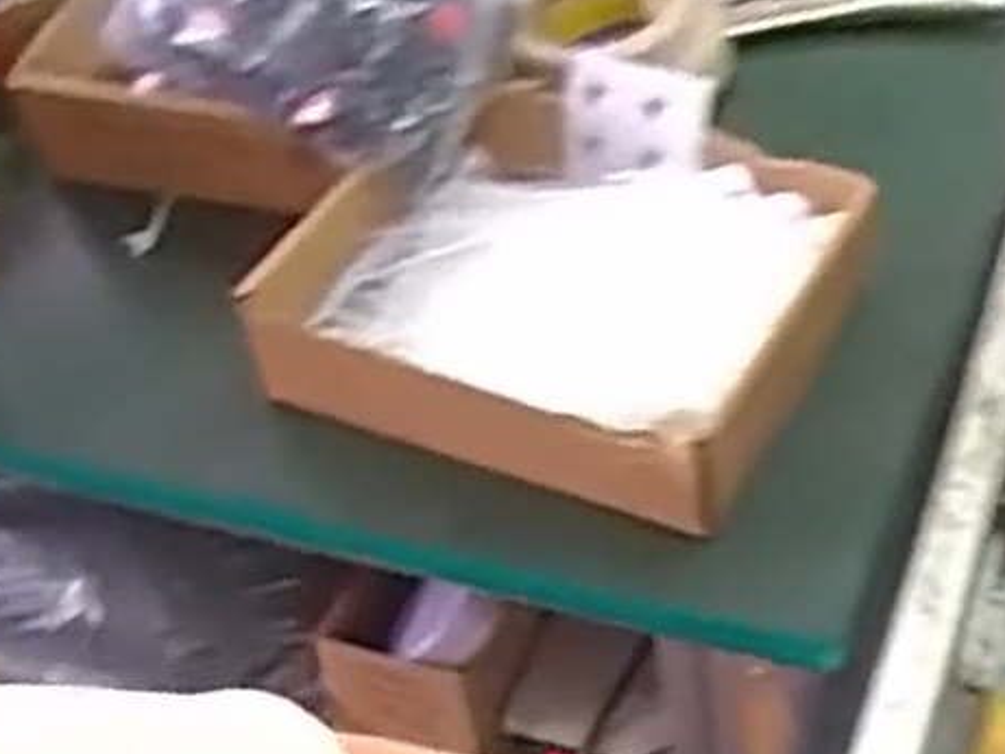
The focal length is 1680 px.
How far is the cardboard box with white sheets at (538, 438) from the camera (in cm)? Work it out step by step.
Edge pixels: (311, 210), (816, 374)
Physical size ~ 22.8 cm
Size in pixels = sqrt((816 - 311)**2 + (374 - 210)**2) = 531 px
Distance from the camera = focal length * physical size / size in pixels = 1680 * 22.8 / 531 = 72.1 cm
